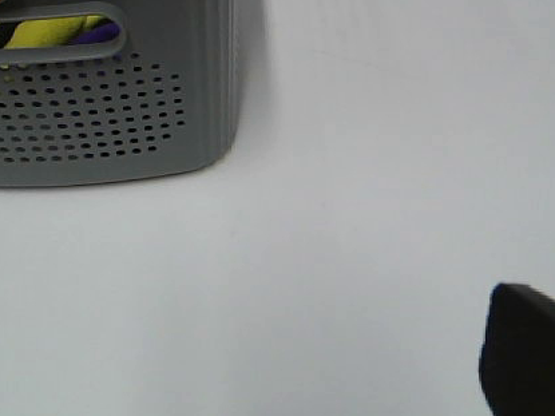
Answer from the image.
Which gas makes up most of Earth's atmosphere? Nitrogen
How far from the spot at pixel (544, 16) is the spot at pixel (433, 182)? Measure in inches. Best guess: 7.8 in.
Between the grey perforated basket at (70, 95) and the spot at pixel (228, 399), what's the distance? Measure in inches. I'd say 7.3 in.
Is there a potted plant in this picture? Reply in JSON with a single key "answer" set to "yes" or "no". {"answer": "no"}
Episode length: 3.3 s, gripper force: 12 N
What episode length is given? 3.3 s
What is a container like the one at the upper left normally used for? It is normally used for storing and carrying small items.
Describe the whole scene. A grey plastic basket with rows of small holes sits on a plain white surface at the upper left, with something yellow and something purple visible through its handle opening. A dark, rounded shape, probably part of the gripper, pokes in at the lower right. The rest of the white surface is empty.
